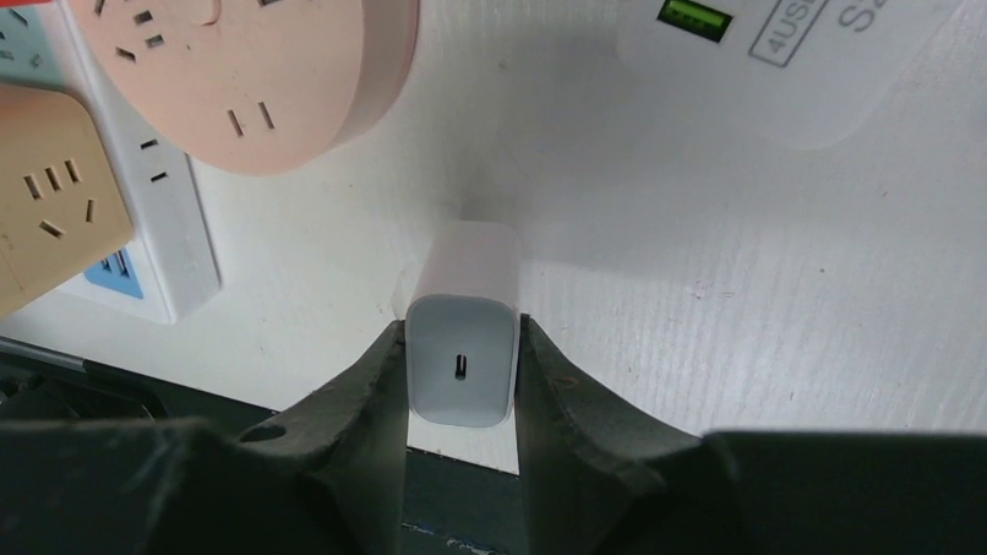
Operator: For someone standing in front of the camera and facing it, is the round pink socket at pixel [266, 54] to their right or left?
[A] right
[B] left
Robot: [A] right
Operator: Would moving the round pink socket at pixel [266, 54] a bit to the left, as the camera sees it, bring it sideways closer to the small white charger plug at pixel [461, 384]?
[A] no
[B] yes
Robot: [A] no
